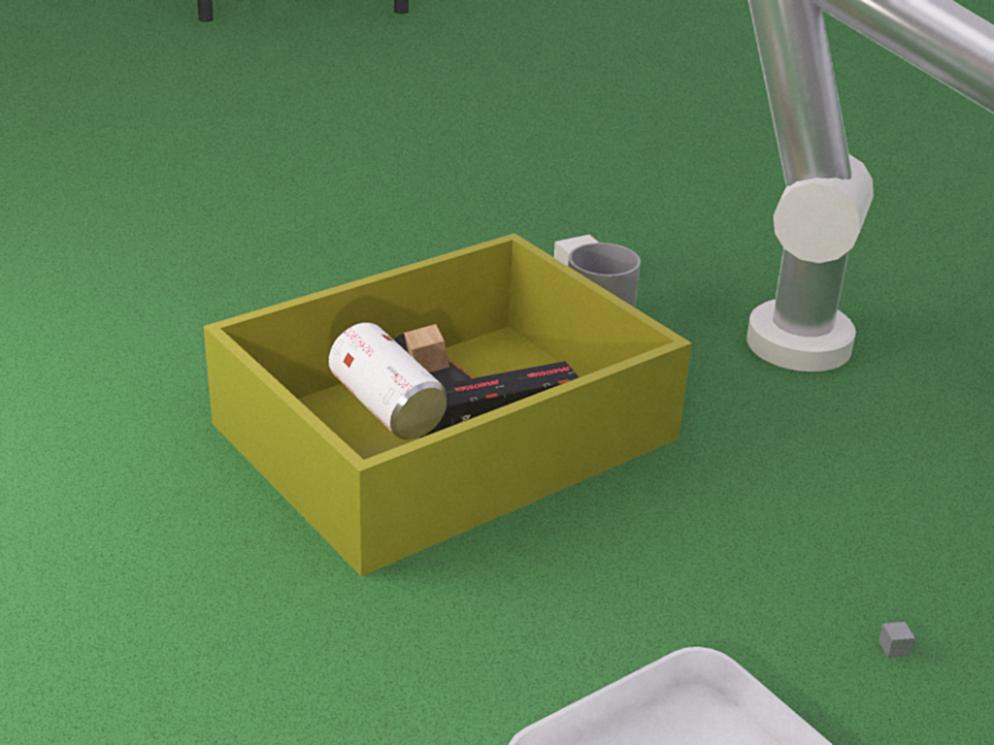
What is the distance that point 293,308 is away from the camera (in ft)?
4.69

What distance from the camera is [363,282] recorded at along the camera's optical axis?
1475 mm

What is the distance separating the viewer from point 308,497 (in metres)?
1.29

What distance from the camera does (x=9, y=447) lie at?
4.580 ft

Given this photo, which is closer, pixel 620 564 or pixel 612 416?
pixel 620 564

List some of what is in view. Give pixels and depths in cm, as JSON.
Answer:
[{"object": "can", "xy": [388, 380], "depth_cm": 129.1}, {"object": "block", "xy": [896, 639], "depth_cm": 117.3}]

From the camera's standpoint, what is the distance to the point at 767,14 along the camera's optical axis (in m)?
1.42

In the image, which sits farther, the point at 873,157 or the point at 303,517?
the point at 873,157

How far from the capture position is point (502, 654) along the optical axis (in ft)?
3.83

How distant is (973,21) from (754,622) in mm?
650

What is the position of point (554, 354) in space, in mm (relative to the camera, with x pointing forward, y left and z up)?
(1578, -67, 21)

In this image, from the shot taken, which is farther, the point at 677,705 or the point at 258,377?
the point at 258,377

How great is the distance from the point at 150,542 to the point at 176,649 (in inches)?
5.90

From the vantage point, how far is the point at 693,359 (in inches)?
62.90

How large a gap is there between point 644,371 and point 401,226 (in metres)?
0.61

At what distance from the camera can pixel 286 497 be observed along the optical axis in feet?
4.39

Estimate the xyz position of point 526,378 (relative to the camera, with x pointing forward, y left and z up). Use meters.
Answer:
(1.387, -0.030, -0.006)

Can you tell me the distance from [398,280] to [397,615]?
1.424ft
